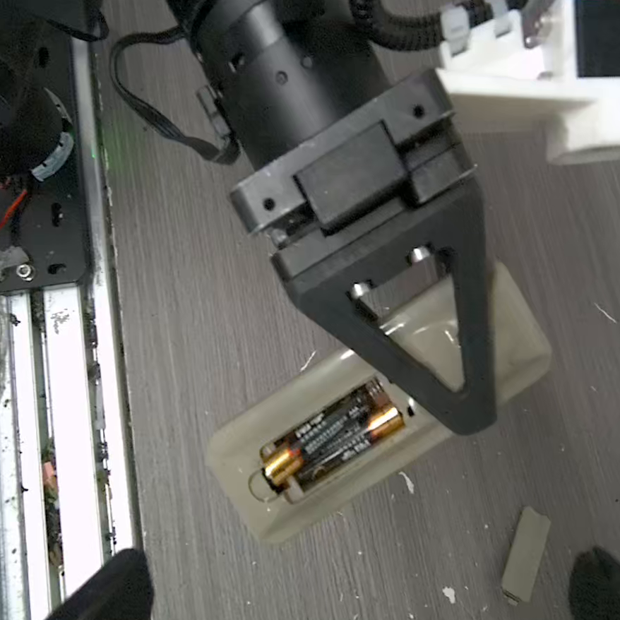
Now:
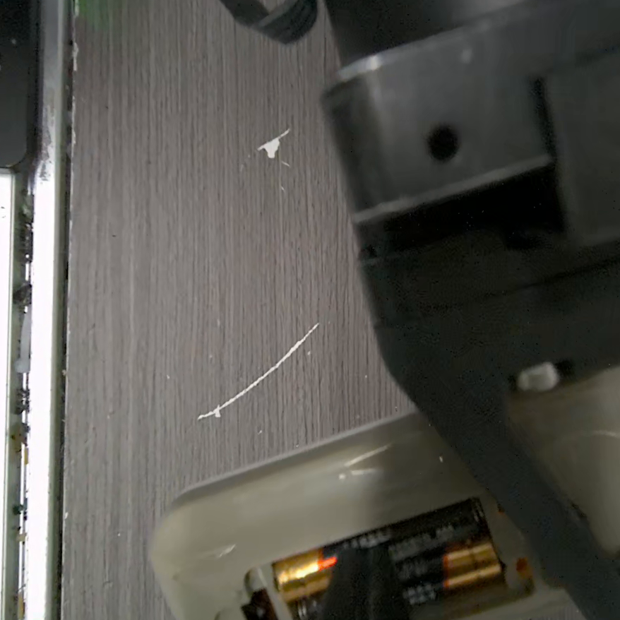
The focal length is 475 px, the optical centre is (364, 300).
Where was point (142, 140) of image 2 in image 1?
[163, 243]
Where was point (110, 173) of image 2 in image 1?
[144, 271]
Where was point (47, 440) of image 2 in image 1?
[124, 477]
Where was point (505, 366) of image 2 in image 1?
[342, 288]
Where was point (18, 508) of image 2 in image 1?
[109, 536]
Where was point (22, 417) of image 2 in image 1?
[104, 464]
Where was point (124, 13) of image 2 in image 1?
[139, 159]
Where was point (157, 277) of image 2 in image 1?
[188, 340]
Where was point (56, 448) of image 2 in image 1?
[131, 483]
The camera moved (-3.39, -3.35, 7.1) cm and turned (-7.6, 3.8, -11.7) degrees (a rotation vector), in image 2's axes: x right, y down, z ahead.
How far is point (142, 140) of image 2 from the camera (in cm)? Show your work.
In image 1: (163, 243)
Lens distortion: small, but non-square pixels can throw off triangulation
Depth by eye ≈ 25.1 cm
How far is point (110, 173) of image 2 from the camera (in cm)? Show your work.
In image 1: (144, 271)
Lens distortion: small, but non-square pixels can throw off triangulation
Depth by eye ≈ 24.6 cm
